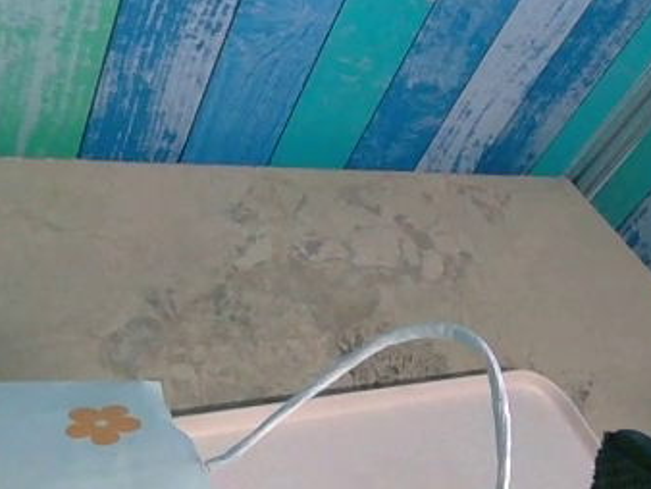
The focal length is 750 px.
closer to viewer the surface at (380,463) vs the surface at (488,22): the surface at (380,463)
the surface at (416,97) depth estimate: 75.8 centimeters
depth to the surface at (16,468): 22.2 centimeters
